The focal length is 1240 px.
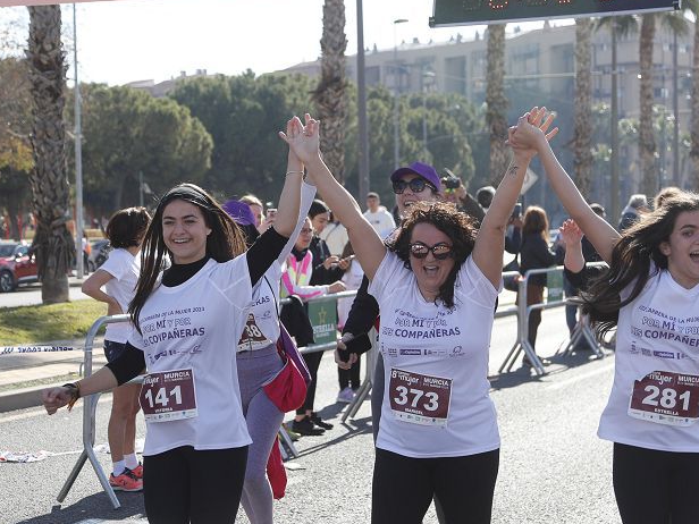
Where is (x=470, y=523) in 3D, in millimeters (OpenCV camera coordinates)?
(437, 947, 4454)

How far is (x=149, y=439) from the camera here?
4673mm

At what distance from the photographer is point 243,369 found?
20.4 feet

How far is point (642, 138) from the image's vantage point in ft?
129

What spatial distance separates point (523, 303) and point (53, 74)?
9668 mm

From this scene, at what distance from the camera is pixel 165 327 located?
4733 mm

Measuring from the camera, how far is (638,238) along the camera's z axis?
15.1ft

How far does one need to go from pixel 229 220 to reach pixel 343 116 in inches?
663

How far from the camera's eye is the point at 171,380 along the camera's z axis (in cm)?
466

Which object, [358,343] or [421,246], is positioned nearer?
[421,246]

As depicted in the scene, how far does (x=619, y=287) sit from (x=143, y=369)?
1910 mm

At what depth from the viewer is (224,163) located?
75845mm

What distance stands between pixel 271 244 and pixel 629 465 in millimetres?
1614

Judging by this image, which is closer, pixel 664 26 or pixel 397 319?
pixel 397 319

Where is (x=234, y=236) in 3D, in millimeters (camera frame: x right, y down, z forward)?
(-463, -103, 5032)

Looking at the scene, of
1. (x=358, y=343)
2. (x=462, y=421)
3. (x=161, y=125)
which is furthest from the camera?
(x=161, y=125)

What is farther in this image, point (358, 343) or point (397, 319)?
point (358, 343)

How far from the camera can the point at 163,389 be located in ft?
15.3

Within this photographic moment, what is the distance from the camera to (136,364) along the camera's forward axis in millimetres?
4957

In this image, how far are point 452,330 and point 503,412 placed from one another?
7.27m

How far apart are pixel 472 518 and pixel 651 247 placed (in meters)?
1.21

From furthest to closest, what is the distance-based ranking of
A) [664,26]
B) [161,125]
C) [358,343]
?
[161,125] → [664,26] → [358,343]

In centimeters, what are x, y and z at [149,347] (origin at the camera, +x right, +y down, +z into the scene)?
(-77, 33, 480)
